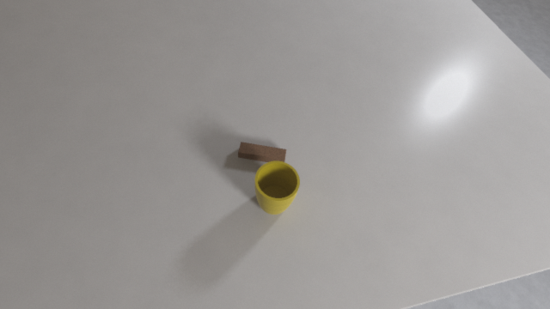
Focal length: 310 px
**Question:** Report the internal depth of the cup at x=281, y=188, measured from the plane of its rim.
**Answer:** approximately 7 centimetres

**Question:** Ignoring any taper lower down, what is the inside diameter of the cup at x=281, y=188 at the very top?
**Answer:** approximately 6 centimetres

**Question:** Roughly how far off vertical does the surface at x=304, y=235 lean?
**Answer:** approximately 90 deg

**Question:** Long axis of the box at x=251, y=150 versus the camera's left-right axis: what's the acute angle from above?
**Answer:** approximately 8 deg

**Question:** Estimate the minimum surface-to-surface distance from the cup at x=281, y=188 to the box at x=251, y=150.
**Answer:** approximately 4 centimetres

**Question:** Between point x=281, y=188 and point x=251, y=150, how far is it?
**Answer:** approximately 9 centimetres

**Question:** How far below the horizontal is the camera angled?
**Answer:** approximately 56 deg

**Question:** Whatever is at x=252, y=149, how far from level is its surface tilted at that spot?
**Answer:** approximately 2 deg

